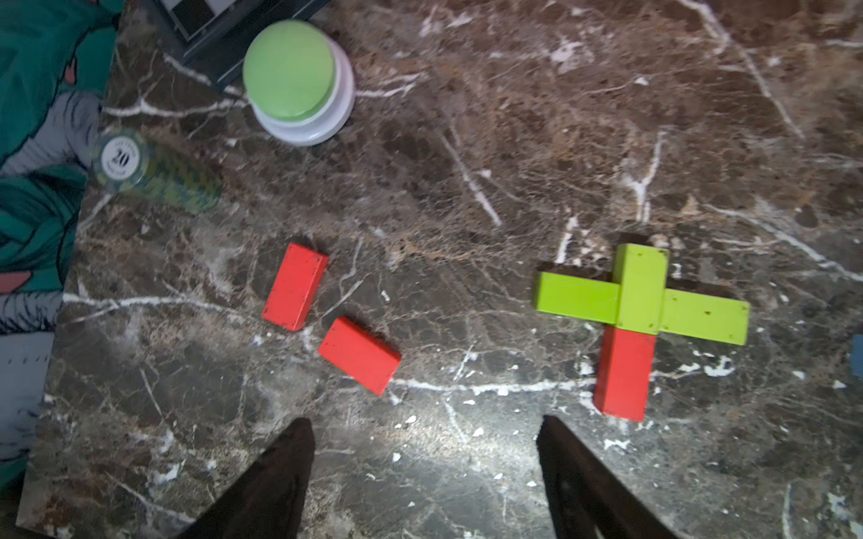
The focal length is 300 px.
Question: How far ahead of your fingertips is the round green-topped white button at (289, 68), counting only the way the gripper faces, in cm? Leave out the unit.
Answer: 20.2

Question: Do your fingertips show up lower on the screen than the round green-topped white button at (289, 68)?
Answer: yes

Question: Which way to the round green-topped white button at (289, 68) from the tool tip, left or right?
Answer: left

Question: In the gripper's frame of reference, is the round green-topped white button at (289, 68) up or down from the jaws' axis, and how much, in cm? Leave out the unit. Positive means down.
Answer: -10.7

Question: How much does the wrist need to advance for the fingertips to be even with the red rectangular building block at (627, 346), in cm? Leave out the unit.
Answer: 11.0

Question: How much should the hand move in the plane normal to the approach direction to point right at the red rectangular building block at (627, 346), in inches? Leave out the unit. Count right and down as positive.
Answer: +5.9, +2.6

